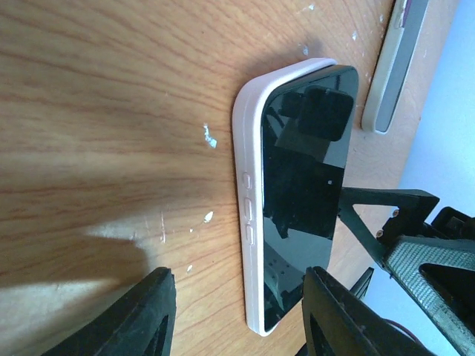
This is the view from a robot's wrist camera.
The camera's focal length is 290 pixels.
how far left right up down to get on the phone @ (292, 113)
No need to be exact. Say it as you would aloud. right by two centimetres and up by five centimetres
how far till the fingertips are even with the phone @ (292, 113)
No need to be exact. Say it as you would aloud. four centimetres
